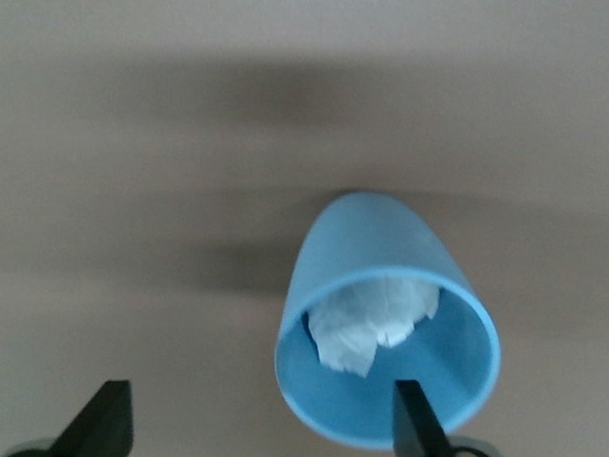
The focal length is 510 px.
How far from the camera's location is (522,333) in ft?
0.983

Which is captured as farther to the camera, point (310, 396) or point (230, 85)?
point (230, 85)

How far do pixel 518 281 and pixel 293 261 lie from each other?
126 millimetres

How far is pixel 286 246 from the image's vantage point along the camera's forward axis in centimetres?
27.8

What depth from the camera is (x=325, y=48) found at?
0.766 feet

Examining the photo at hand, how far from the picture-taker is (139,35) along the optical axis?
23.2cm

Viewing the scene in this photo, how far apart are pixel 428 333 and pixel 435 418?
10.9 centimetres

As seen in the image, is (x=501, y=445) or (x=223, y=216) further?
(x=501, y=445)

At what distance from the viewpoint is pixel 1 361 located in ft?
1.040

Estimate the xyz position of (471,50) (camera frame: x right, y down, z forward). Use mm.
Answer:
(78, -83, 233)

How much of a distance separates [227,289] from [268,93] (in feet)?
0.377

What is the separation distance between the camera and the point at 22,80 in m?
0.242

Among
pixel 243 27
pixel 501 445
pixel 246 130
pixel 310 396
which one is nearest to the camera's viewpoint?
pixel 310 396

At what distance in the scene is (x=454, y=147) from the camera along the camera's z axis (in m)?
0.253

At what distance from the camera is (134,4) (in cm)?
22.6

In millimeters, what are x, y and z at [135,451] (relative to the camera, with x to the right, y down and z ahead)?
(-115, 152, 347)

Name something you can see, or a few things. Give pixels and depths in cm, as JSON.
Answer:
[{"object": "cup", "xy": [368, 241], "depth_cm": 19.4}]

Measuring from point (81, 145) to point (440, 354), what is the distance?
0.203 meters
